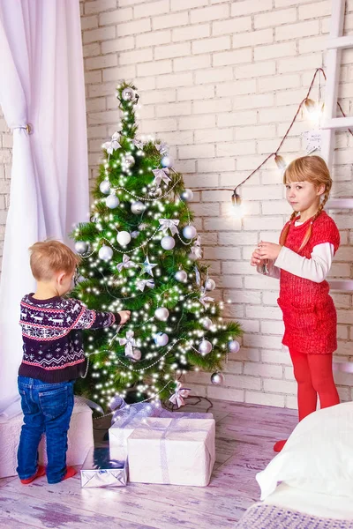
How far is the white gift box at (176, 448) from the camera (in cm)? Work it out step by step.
Edge pixels: (126, 452), (215, 452)
True size ≈ 32.2 cm
Apparent size = 215 - 126 = 89 px
Focal length ≈ 590 px
Distance = focal length * true size / apparent size = 590 * 32.2 / 89 = 213.5 cm
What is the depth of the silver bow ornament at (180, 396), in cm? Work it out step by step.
Edge pixels: (181, 383), (172, 404)
True size ≈ 9.4 cm
Apparent size = sqrt((181 - 172)^2 + (404 - 383)^2) = 23 px
Distance = focal length * true size / apparent size = 590 * 9.4 / 23 = 241.1 cm
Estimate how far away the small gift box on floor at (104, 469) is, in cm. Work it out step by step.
Edge pixels: (80, 471), (127, 471)
True size ≈ 17.2 cm
Apparent size = 127 - 80 = 47 px
Distance = focal length * true size / apparent size = 590 * 17.2 / 47 = 215.9 cm
